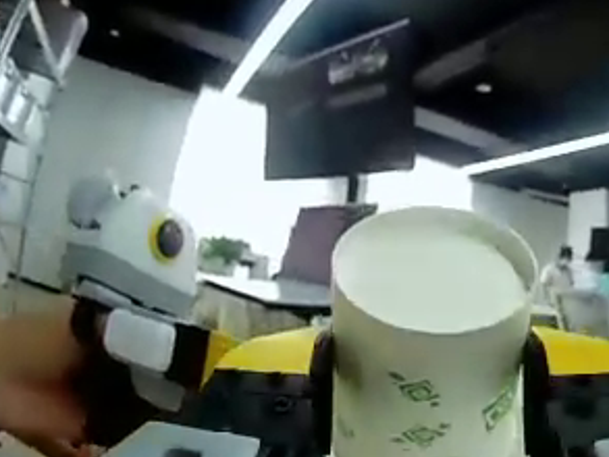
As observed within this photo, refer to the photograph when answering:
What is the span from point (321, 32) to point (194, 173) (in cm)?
231.5

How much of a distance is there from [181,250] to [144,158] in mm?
4919

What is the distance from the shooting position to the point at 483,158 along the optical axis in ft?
17.480

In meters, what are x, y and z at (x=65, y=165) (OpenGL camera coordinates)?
(-2.696, 0.525, -4.351)

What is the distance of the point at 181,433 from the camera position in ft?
0.239

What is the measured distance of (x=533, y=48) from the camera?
2863 mm

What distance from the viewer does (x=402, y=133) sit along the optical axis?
0.956 metres

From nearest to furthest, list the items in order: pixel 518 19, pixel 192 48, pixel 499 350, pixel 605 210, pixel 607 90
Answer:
pixel 499 350, pixel 518 19, pixel 607 90, pixel 192 48, pixel 605 210

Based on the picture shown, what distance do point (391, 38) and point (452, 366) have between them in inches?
40.39

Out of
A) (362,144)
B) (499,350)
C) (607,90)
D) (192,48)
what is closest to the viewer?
(499,350)

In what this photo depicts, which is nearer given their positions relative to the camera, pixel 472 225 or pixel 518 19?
pixel 472 225

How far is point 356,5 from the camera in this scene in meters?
2.999

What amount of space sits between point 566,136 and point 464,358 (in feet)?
16.509

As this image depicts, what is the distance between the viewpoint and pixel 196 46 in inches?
160.12

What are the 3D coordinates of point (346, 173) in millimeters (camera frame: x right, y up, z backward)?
(106, 140, -1112)

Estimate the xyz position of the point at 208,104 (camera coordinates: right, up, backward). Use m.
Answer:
(-1.192, 1.415, -5.083)

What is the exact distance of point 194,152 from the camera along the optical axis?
16.460ft

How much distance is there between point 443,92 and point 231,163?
2555mm

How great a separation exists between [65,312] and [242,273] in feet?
9.115

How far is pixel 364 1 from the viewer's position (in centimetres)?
292.7

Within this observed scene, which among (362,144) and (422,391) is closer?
(422,391)

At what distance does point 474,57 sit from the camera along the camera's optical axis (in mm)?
3214

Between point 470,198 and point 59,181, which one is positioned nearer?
point 59,181
